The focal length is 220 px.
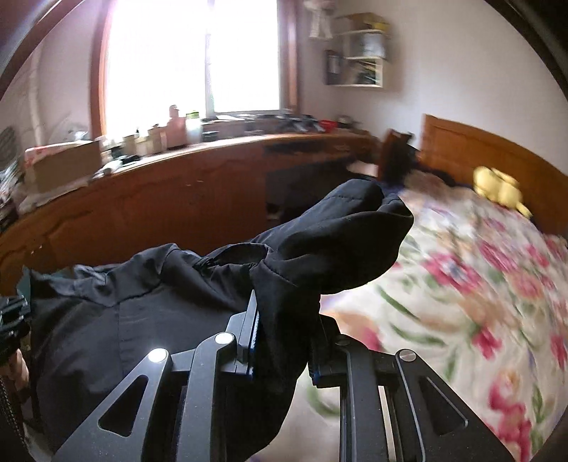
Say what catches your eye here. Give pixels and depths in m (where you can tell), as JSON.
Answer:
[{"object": "black jacket", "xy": [320, 246], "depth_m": 0.092}, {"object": "cluttered wooden counter", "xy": [177, 178], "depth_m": 0.844}, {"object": "bed", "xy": [478, 284]}]

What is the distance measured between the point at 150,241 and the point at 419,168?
1.731 metres

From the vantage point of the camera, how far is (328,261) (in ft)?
0.292

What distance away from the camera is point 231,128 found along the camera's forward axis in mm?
1251

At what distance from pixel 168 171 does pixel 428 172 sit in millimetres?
1600

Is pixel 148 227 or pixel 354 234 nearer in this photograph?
pixel 354 234

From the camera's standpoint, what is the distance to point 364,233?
8.6 centimetres

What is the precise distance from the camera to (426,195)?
105.2cm

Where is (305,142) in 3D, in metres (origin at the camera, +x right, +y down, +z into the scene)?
(0.136, -0.627, 1.265)

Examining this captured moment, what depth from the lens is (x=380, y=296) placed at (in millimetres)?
487

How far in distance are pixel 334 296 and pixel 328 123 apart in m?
1.466

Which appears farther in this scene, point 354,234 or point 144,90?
point 144,90

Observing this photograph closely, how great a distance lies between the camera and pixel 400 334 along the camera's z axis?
39.0 centimetres

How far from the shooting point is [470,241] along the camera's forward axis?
67.3 centimetres

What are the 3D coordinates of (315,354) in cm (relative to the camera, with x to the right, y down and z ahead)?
(1.2, 4.2, 7.6)

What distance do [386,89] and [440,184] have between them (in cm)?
96.8

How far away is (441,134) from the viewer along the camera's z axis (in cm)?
118.6

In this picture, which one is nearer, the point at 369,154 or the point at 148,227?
the point at 148,227
